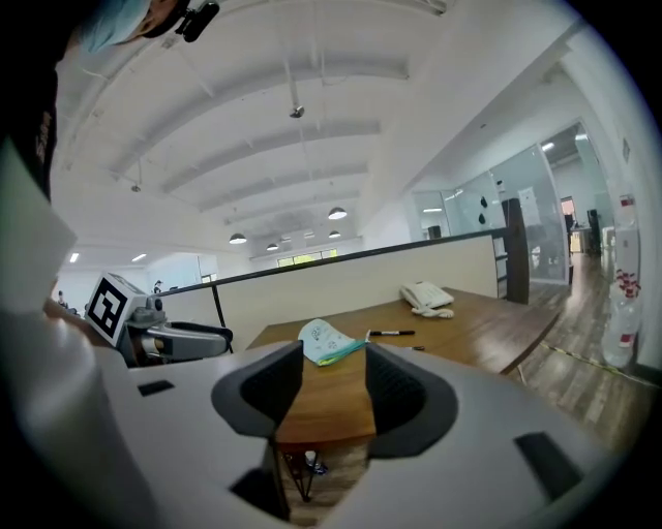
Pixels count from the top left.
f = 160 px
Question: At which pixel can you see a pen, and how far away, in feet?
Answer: x=393, y=333, 1.5 ft

